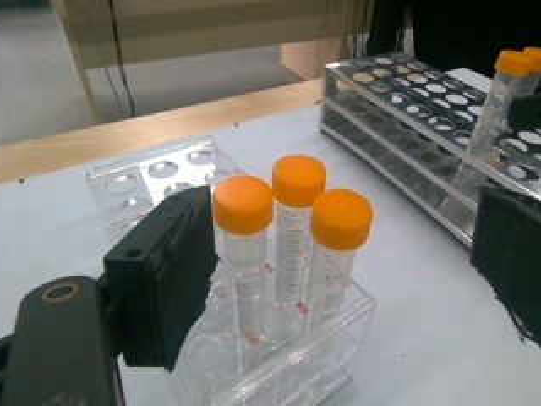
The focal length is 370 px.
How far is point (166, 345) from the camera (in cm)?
7.1
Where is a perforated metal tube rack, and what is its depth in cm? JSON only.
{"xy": [399, 109], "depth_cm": 29.1}
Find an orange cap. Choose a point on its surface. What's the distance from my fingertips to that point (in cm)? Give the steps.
Where the fingertips would meet: pixel (338, 209), depth ≈ 11.2 cm
Orange cap: pixel (342, 215), depth ≈ 12.2 cm
Forward = object depth - fingertip depth = 12.2 - 11.2 = 1.0 cm
Right of the fingertips ≈ 0.2 cm
Down from the fingertips ≈ 0.2 cm
Total distance = √(forward² + right² + down²) = √(1.0² + 0.2² + 0.2²) = 1.0 cm
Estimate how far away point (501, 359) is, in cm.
21.6
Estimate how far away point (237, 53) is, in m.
2.502
